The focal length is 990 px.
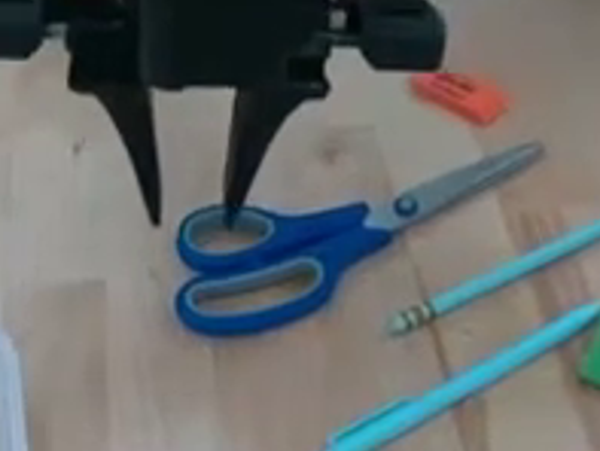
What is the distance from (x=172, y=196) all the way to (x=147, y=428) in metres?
0.13

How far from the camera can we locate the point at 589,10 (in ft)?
1.87

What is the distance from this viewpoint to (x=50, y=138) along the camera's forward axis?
525mm

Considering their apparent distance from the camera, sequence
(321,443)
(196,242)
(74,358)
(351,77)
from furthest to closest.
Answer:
(351,77) → (196,242) → (74,358) → (321,443)

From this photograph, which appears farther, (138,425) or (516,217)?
(516,217)

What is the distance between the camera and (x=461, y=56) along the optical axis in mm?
550

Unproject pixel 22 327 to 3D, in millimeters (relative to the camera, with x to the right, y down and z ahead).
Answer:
(-126, 46, 438)

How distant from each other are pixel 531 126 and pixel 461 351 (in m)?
0.14

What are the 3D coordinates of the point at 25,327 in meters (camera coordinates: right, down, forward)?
(-0.124, 0.046, 0.438)

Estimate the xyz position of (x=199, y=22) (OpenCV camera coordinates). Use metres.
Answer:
(-0.032, -0.062, 0.317)

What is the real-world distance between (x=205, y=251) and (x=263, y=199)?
0.139 ft

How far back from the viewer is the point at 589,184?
47.9 cm

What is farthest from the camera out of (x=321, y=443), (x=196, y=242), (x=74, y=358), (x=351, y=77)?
(x=351, y=77)

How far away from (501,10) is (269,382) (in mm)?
275

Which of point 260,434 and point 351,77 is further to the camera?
point 351,77

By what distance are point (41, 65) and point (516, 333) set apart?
0.31m

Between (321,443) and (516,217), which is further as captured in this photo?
(516,217)

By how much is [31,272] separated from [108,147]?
88 millimetres

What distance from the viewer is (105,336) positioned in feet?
1.42

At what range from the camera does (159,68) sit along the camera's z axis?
32.5 cm

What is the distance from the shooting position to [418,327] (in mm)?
425

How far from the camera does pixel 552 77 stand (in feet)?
1.75

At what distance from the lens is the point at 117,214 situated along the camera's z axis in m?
0.48
